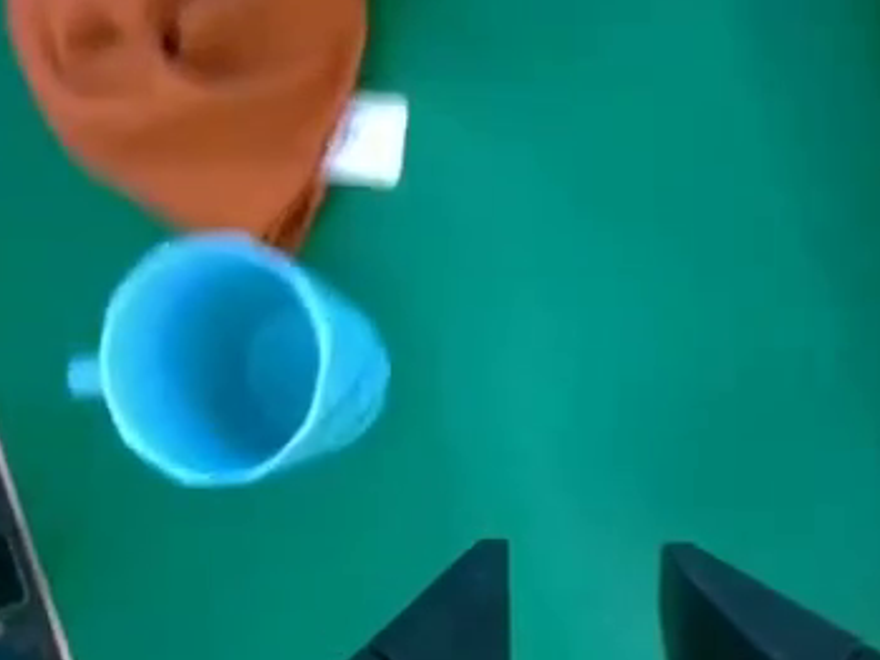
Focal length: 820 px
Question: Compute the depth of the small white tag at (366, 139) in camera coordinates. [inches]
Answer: 15.3 in.

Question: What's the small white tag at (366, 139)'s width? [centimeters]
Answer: 3.4 cm.

